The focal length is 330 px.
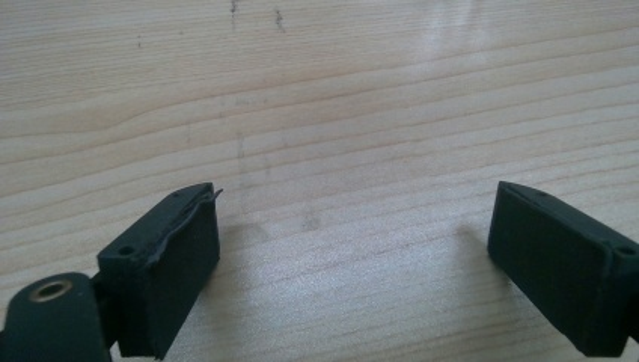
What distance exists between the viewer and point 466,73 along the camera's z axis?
13.9 centimetres

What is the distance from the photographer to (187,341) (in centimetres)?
9.5

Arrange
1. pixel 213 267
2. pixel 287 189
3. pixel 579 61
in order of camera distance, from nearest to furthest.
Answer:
pixel 213 267
pixel 287 189
pixel 579 61

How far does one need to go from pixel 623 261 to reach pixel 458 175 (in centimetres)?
6.3

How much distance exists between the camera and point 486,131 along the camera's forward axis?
126 millimetres

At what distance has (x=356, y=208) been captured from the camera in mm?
113

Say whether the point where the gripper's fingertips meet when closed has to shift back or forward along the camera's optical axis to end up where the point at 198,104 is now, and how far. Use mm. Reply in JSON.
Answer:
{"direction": "forward", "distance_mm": 19}

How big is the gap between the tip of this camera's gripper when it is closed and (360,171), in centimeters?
1.4

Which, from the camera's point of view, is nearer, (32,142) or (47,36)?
(32,142)

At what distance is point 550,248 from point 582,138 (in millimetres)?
80

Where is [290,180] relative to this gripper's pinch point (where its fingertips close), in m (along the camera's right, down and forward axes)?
(-0.020, -0.008, 0.004)

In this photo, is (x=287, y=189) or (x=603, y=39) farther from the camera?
(x=603, y=39)

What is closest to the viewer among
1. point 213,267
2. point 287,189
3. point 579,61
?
point 213,267

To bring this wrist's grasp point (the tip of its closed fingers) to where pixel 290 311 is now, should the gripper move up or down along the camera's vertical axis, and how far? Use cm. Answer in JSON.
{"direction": "down", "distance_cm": 3.2}

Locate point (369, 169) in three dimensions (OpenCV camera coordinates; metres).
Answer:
(0.018, -0.004, 0.120)

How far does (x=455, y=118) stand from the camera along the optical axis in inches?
5.09

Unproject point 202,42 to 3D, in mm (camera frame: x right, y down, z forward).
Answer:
(-53, -63, 148)

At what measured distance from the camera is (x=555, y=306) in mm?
71

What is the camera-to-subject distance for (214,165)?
12.1cm

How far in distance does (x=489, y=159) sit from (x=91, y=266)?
0.467 ft

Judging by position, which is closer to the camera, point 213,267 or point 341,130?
point 213,267

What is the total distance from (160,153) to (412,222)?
9.6 centimetres

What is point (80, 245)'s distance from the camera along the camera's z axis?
10.8 cm

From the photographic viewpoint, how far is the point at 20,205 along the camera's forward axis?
0.376 ft

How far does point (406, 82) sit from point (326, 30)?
4.6cm

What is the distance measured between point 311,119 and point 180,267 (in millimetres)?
79

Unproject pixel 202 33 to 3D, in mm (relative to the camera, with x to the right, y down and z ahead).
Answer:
(-54, -68, 151)
